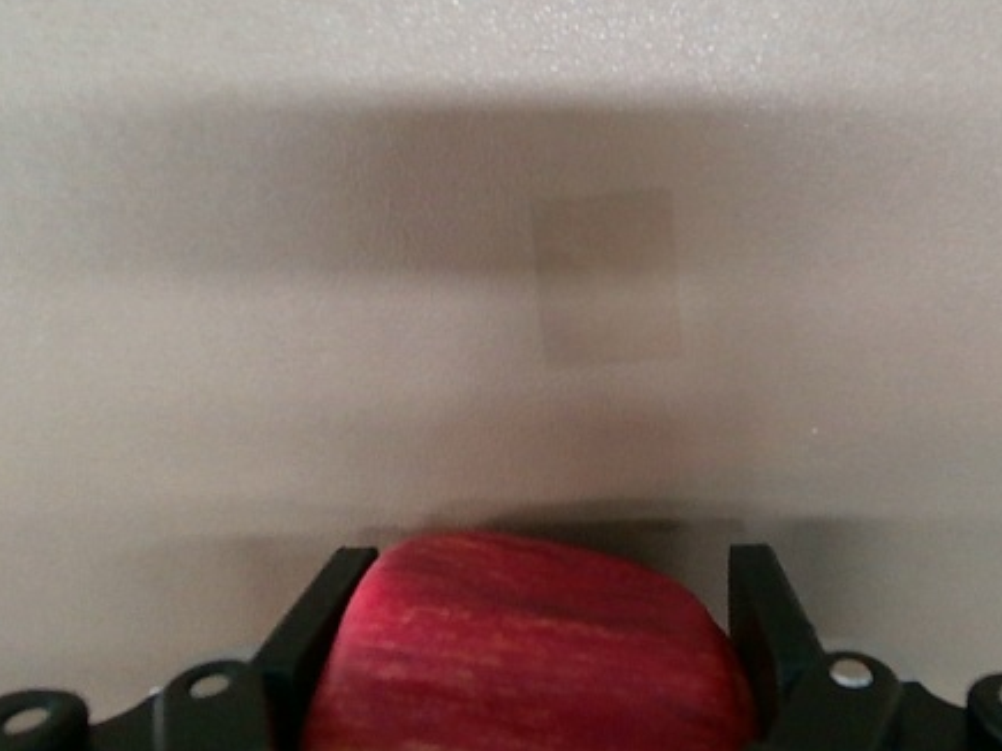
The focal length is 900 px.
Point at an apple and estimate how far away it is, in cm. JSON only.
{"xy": [501, 662], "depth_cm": 11.1}
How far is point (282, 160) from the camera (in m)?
0.143
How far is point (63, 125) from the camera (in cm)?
14.1
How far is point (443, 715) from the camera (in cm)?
10.5
